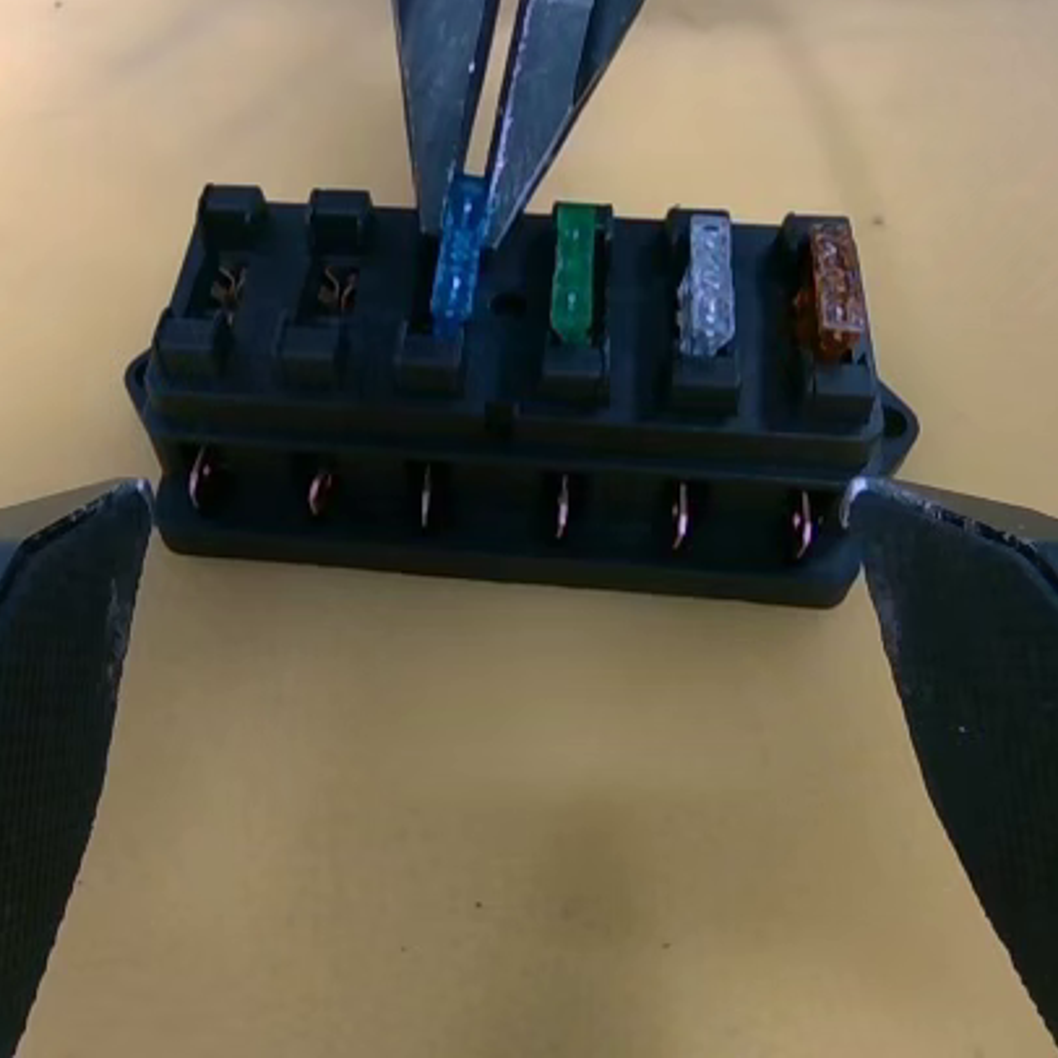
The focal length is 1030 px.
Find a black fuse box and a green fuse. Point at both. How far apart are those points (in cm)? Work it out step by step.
Black fuse box: pixel (329, 433), depth ~ 12.4 cm
Green fuse: pixel (577, 222), depth ~ 12.5 cm
Gap in the image plane ~ 4.0 cm
Depth gap = 12.5 - 12.4 = 0.1 cm
Distance = sqrt(gap in the image plane**2 + depth gap**2) = sqrt(4.0**2 + 0.1**2) = 4.0 cm
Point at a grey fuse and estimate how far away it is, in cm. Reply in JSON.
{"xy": [704, 321], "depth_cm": 11.8}
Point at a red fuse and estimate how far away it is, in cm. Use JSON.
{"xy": [832, 321], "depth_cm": 11.5}
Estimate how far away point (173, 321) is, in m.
0.12
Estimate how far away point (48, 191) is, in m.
0.18
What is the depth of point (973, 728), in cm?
8.0
